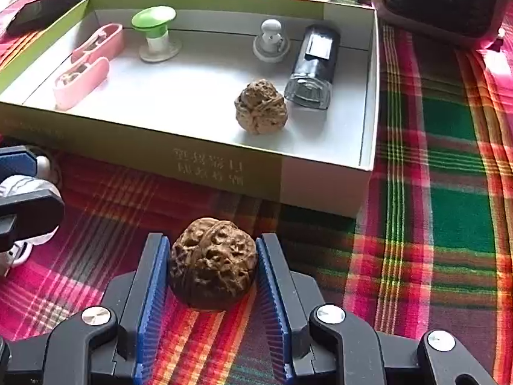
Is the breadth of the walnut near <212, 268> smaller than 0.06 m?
yes
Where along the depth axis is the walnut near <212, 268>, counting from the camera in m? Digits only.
0.103
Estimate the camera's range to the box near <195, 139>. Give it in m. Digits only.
0.161
